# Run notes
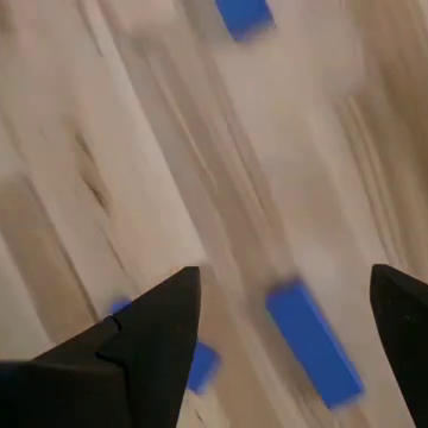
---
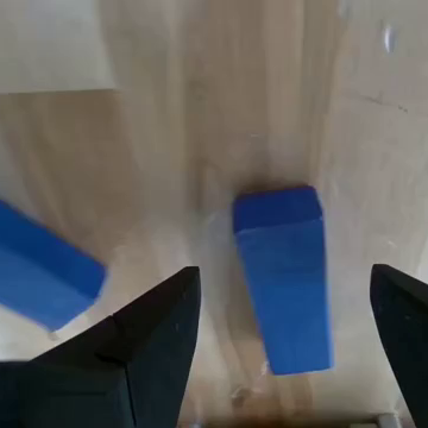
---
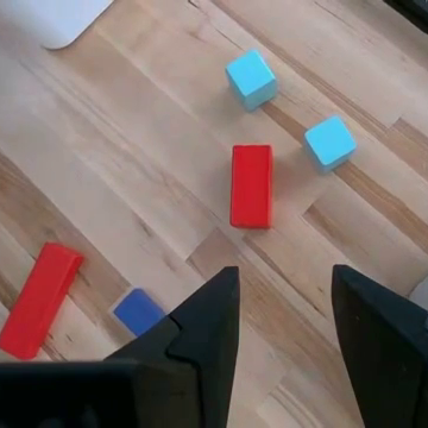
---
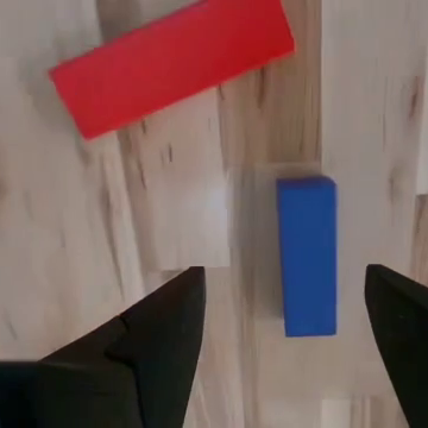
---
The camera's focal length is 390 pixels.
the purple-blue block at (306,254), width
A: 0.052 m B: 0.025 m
B: 0.025 m
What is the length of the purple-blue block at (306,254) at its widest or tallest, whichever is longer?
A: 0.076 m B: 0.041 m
A: 0.076 m
